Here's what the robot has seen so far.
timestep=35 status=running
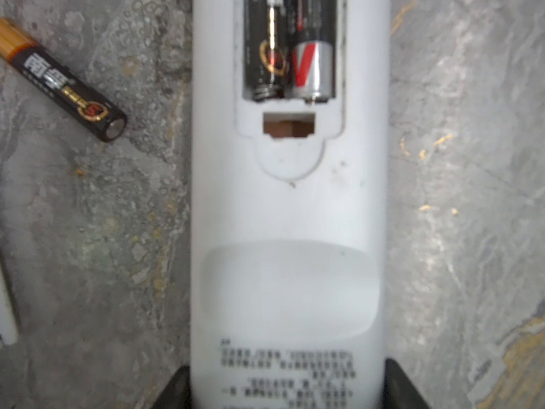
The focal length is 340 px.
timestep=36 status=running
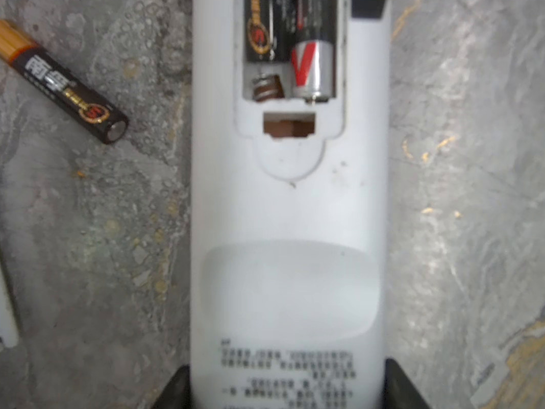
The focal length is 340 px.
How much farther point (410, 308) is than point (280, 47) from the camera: 2.3 centimetres.
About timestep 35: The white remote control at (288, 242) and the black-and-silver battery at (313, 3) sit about 5.1 centimetres from each other.
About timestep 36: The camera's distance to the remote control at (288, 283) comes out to 7.9 centimetres.
